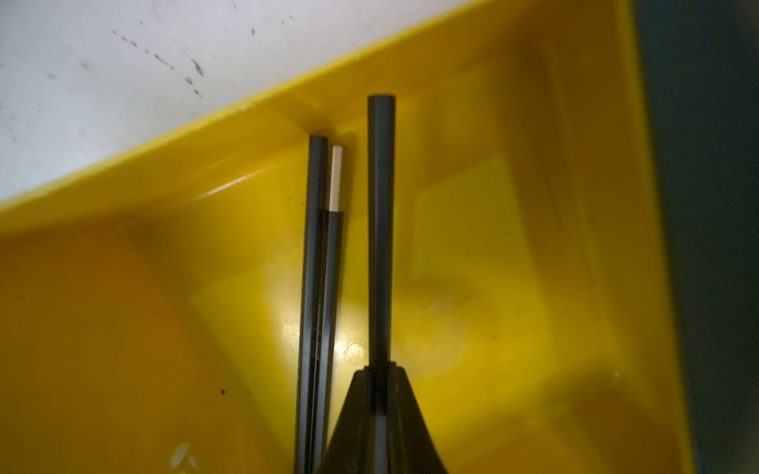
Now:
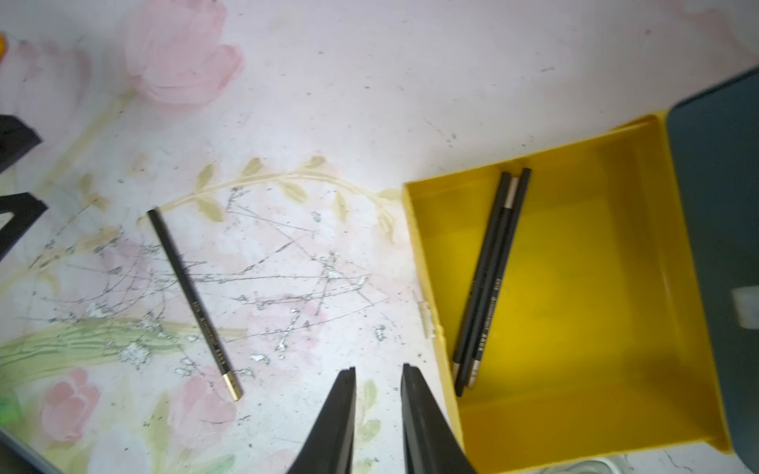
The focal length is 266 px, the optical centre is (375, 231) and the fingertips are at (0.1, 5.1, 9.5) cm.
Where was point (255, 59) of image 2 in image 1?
out of view
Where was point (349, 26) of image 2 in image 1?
out of view
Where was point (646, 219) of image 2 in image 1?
[566, 181]
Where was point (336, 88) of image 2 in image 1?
out of view
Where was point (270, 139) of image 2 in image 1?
out of view
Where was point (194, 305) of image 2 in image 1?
out of view
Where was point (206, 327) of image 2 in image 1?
out of view
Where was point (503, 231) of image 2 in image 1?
[332, 256]
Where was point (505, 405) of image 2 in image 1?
out of view
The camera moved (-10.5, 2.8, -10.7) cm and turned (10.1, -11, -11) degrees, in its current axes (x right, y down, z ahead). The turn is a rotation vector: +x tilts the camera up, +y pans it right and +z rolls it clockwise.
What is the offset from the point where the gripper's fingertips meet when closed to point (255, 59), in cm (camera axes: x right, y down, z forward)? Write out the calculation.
In image 1: out of view, so can't triangulate
Depth ≈ 24.0 cm
Right of the camera ≈ -10.9 cm
Down from the camera ≈ -14.5 cm
Offset = (right, down, depth) - fingertips = (-10.9, -14.5, 24.0) - (0.1, 5.1, 9.5) = (-11.0, -19.6, 14.5) cm
Is that point where the fingertips would close? no
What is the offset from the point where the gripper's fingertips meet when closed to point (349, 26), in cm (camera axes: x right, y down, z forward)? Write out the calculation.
In image 1: out of view, so can't triangulate
Depth ≈ 23.6 cm
Right of the camera ≈ -2.3 cm
Down from the camera ≈ -17.0 cm
Offset = (right, down, depth) - fingertips = (-2.3, -17.0, 23.6) - (0.1, 5.1, 9.5) = (-2.4, -22.1, 14.1) cm
Is that point where the fingertips would close? no
